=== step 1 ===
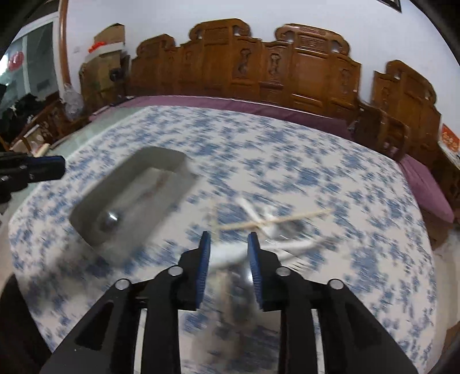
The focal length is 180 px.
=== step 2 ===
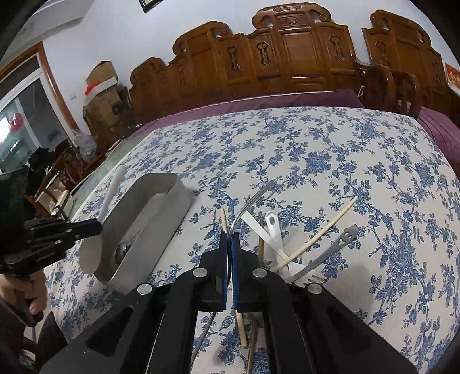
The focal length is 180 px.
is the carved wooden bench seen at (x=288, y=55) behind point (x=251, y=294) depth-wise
Yes
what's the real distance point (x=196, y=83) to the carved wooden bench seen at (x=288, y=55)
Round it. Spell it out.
Seventy-four centimetres
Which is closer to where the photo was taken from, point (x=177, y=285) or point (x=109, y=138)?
Point (x=177, y=285)
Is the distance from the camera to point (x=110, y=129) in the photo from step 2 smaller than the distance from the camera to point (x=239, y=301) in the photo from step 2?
No
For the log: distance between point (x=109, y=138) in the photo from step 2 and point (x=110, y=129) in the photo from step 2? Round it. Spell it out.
Ten centimetres
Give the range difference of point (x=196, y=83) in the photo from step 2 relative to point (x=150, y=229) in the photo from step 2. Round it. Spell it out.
Ninety-eight centimetres
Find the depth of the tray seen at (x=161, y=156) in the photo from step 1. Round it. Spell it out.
Thirty-two centimetres
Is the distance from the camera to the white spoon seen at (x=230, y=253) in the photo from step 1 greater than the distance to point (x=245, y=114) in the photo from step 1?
No
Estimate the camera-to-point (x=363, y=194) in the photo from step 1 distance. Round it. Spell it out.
Thirty centimetres
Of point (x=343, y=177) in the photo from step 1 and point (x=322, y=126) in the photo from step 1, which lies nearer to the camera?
Point (x=343, y=177) in the photo from step 1
